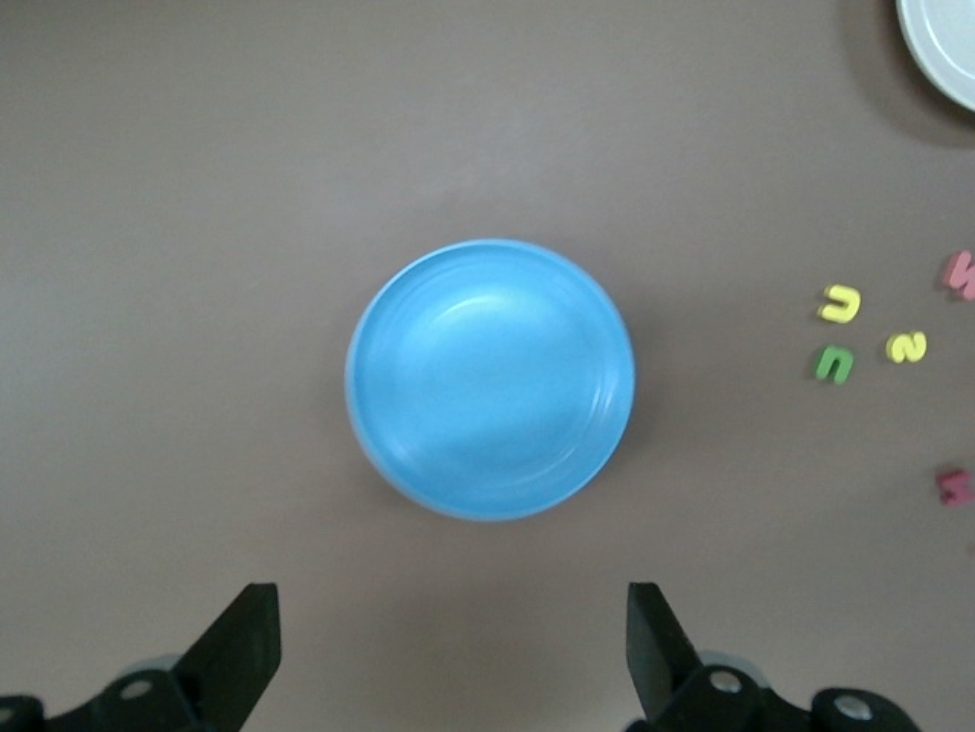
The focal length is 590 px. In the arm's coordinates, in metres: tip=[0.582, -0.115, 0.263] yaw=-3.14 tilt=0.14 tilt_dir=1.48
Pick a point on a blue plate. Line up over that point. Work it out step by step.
Blue plate: pixel (491, 380)
Where the gripper would land: (482, 376)
Gap right in the image ≈ 0.007 m
Gap up in the image ≈ -0.004 m
Image right, in the arm's axes = (cos(yaw), sin(yaw)) = (cos(-3.14), sin(-3.14)) = (-1.000, -0.002)
Image up, in the arm's axes = (-sin(yaw), cos(yaw)) = (0.002, -1.000)
Move = gap right · image right + gap up · image up = 0.007 · (-1.000, -0.002) + (-0.004) · (0.002, -1.000) = (-0.007, 0.004) m
Target = tip + move = (0.582, -0.115) + (-0.007, 0.004) = (0.575, -0.111) m
Distance to move = √((-0.007)² + 0.004²) = 0.008 m
Lined up already (within 0.02 m)? 0.008 < 0.02, so yes
